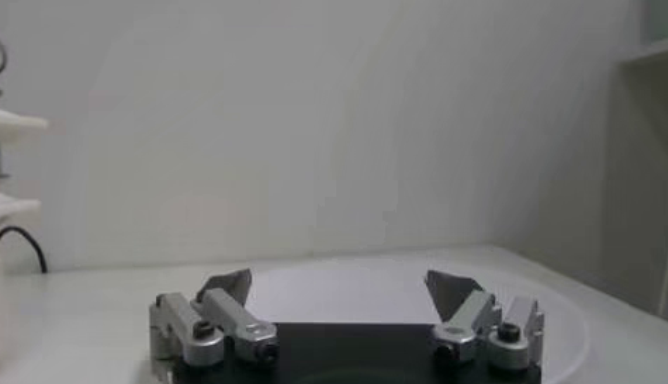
[request] Give me the direct distance from the point at column 252, row 343 to the flat white plate seen at column 567, row 325.
[A] 141 millimetres
[B] 68 millimetres
[C] 293 millimetres
[reply] [C] 293 millimetres
[request] Nearer to camera: the point at column 369, row 317, or the point at column 58, row 363?
[A] the point at column 369, row 317
[B] the point at column 58, row 363
[reply] [B] the point at column 58, row 363
[request] Camera-to-flat white plate seen at column 567, row 325 range?
[A] 530 millimetres
[B] 350 millimetres
[reply] [B] 350 millimetres
[request] How far into the scene is the point at column 272, row 47, counting from the camera?
[A] 665 millimetres
[B] 1302 millimetres
[reply] [A] 665 millimetres
